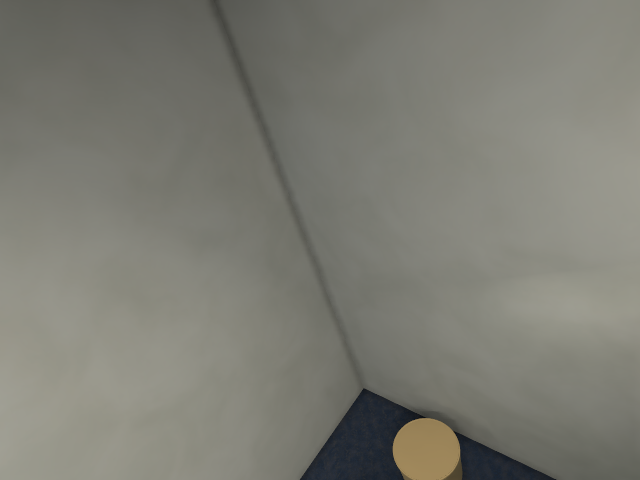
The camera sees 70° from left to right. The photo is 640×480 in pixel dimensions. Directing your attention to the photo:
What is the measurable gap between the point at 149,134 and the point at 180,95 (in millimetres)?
179

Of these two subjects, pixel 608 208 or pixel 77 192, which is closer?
pixel 608 208

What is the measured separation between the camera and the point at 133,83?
1440mm

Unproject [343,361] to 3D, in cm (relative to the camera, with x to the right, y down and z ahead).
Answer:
(13.6, 70.1, 264.4)

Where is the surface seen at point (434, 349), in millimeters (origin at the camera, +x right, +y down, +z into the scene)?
(528, 505, 2114)

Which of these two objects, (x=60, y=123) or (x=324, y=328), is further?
(x=324, y=328)

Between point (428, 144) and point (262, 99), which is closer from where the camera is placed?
point (428, 144)

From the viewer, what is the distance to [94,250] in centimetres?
144.3

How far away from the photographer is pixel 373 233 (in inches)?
73.19

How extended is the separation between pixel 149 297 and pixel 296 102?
0.87m

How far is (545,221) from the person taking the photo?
4.387 ft

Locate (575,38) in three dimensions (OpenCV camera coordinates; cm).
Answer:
(56.0, -44.2, 100.6)

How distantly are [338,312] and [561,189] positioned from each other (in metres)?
1.44

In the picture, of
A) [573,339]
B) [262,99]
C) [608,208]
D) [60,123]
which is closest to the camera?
[608,208]

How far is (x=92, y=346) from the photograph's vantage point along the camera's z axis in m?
1.50

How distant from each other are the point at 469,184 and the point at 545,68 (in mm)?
417

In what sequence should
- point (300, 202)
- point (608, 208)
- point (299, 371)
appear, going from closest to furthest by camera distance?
point (608, 208), point (300, 202), point (299, 371)

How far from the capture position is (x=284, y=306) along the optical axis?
7.121ft

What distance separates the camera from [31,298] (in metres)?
1.33

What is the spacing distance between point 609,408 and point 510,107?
1.20m

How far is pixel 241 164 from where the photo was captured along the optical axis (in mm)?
1822

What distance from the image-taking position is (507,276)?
5.120 feet

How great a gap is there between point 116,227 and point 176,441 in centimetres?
91.7
